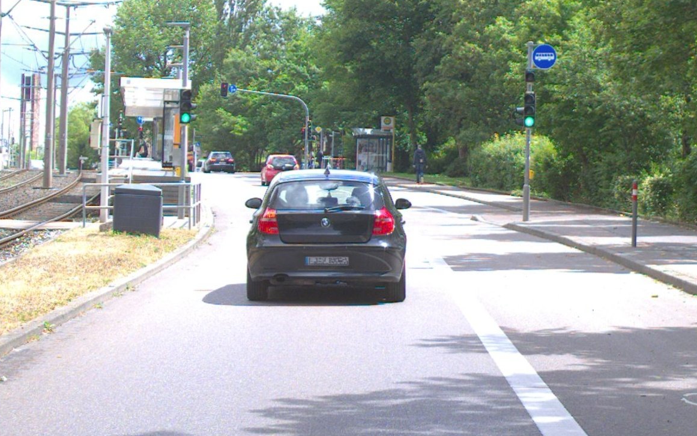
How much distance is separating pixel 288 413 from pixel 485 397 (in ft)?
5.15

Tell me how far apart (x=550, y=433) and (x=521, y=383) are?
2.72 metres

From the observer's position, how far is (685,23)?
31.9 metres

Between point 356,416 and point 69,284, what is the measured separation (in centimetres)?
1015

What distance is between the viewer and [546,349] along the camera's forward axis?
16804 mm

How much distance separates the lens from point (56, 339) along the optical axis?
17179 mm

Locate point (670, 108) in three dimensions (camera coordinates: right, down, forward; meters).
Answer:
(7.12, -2.40, 45.37)

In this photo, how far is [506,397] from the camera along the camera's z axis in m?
13.5

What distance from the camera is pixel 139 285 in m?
23.6

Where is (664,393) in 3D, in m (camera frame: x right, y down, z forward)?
(2.13, 1.17, 13.84)

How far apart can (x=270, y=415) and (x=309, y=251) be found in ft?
27.6

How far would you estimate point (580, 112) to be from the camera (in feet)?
191

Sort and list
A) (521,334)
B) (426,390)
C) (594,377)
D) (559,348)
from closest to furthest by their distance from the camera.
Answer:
(426,390), (594,377), (559,348), (521,334)

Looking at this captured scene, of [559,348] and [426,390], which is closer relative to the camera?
[426,390]

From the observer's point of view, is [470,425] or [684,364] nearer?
[470,425]

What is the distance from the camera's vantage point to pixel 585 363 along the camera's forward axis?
15746mm

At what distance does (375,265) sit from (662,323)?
9.87ft

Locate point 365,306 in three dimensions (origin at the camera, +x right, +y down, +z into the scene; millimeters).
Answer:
(182, 930, 21784)

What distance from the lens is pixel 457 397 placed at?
13.3 meters

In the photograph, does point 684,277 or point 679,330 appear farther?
point 684,277

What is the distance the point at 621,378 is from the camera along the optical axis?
48.4 feet

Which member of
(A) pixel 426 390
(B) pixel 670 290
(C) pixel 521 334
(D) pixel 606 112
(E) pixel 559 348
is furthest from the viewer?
(D) pixel 606 112

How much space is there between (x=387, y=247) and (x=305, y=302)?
5.18 ft
